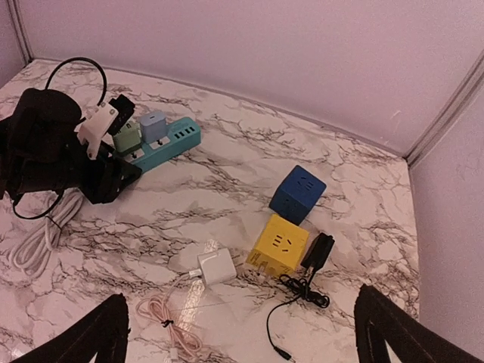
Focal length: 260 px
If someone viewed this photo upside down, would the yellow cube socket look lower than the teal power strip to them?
No
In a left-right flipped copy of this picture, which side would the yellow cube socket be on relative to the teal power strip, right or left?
Left
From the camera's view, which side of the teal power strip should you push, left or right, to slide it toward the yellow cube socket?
Left
